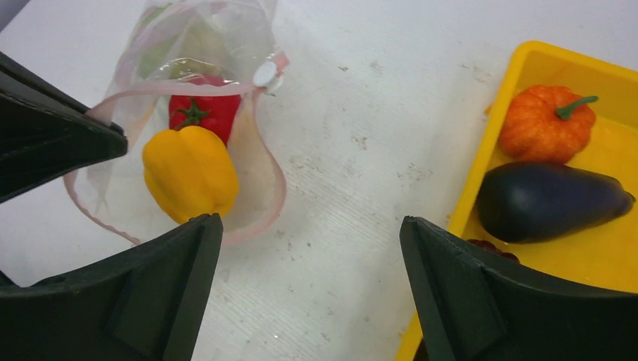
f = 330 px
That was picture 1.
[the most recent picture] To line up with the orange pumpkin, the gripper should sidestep right.
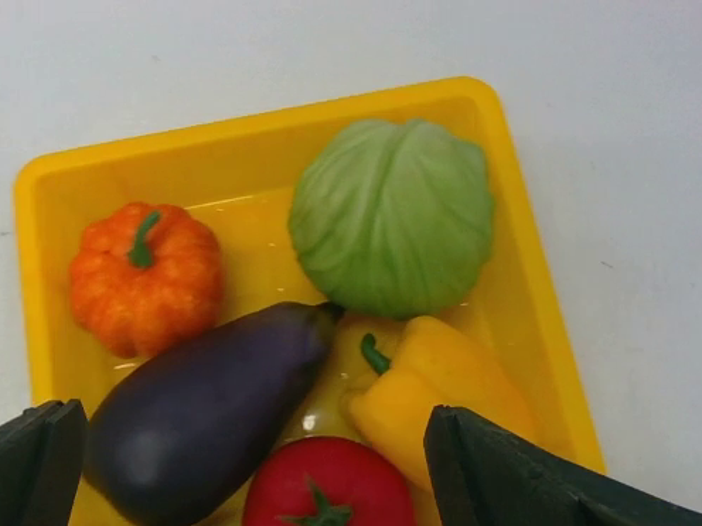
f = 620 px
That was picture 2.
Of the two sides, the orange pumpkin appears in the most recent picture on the left.
